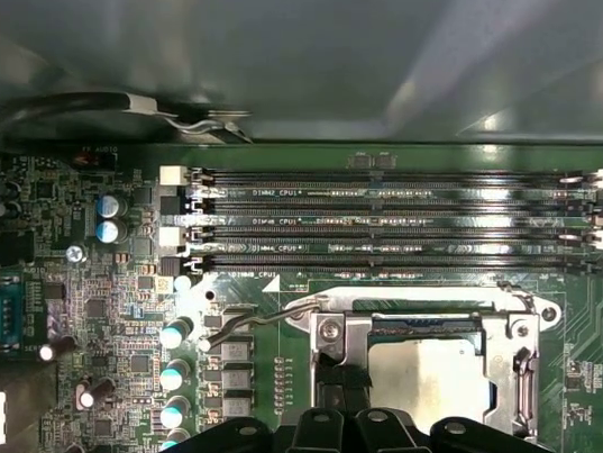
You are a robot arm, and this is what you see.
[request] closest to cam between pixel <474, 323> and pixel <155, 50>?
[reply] Pixel <155, 50>
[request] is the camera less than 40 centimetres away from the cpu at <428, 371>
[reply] Yes
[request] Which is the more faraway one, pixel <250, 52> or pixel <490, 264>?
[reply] Pixel <490, 264>
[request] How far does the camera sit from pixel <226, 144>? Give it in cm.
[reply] About 16.4 centimetres
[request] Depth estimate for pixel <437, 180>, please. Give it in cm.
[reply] About 16.2 centimetres
